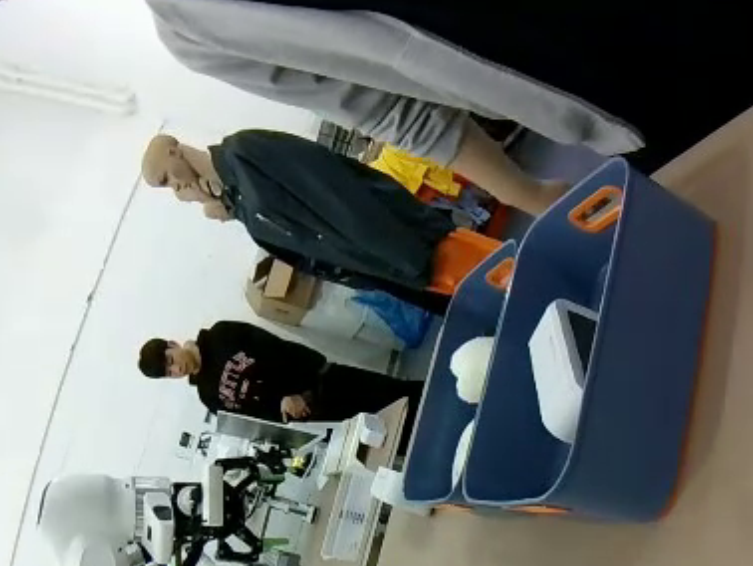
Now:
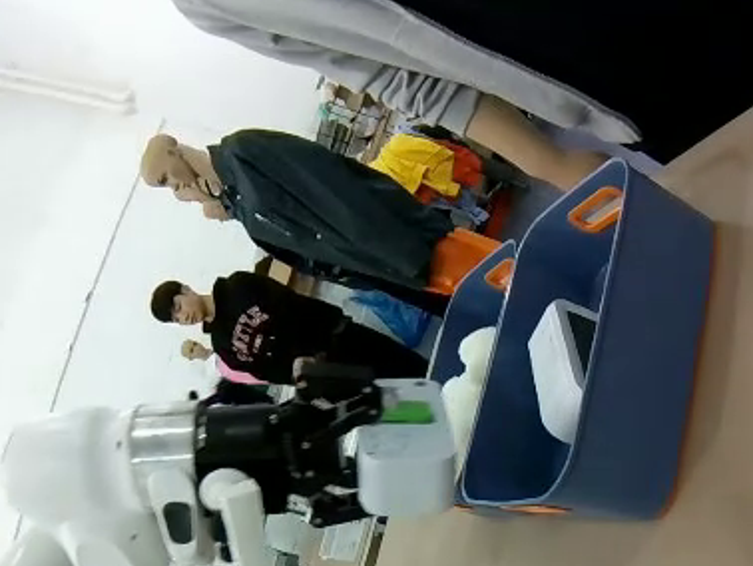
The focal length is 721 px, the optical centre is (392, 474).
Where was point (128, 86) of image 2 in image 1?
[129, 88]
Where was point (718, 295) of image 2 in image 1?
[718, 295]
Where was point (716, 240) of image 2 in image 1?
[716, 238]
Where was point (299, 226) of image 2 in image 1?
[300, 226]
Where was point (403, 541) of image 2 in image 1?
[404, 541]
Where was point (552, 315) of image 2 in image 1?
[553, 315]
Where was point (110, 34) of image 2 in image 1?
[111, 35]
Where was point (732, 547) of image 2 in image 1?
[733, 547]
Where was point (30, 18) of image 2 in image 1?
[31, 19]
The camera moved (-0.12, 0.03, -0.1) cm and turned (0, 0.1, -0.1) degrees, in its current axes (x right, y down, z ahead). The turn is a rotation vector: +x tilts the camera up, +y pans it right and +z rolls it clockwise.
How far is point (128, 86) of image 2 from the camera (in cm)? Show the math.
Match in image 1: (129, 88)
Lens distortion: too large to triangulate
Depth by eye ≈ 384.2 cm
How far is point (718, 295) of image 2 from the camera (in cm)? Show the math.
Match in image 1: (718, 295)
Lens distortion: too large to triangulate
Depth by eye ≈ 49.9 cm
